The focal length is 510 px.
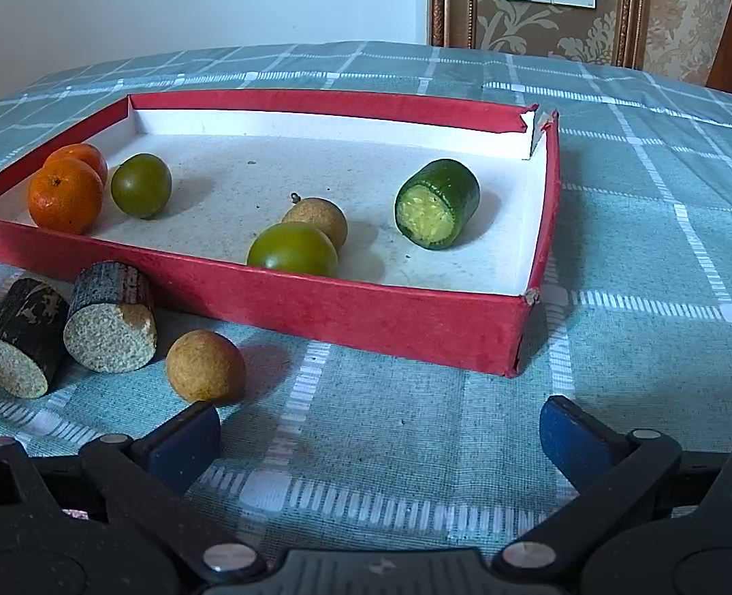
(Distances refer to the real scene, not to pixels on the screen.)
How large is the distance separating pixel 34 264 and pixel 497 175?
0.259m

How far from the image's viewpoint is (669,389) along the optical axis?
159 millimetres

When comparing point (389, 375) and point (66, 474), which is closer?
point (66, 474)

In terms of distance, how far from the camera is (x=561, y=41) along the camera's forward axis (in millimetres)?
769

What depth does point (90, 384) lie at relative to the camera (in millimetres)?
169

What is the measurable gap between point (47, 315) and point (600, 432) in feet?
0.589

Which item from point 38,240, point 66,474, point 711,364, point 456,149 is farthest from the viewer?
point 456,149

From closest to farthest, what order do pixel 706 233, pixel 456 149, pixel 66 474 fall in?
pixel 66 474 → pixel 706 233 → pixel 456 149

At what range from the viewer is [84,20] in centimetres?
75.6

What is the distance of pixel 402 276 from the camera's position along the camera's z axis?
214 millimetres

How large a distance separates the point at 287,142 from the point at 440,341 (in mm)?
214

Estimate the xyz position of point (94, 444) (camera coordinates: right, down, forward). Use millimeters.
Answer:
(-51, 28, 84)

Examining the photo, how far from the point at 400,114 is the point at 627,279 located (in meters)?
0.174

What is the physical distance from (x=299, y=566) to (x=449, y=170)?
19.5 centimetres

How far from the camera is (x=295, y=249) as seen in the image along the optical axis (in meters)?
0.180

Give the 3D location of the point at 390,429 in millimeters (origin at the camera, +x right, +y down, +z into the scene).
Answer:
(7, 41, 154)

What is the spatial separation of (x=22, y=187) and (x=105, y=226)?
9.0 centimetres

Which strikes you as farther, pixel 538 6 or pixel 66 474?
pixel 538 6

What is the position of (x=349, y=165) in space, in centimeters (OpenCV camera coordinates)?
(-1.0, -7.8, 29.6)

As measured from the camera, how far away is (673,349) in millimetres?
173

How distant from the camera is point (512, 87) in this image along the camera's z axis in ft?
1.425

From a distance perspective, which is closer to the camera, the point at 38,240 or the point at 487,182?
the point at 38,240

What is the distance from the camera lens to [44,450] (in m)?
0.143
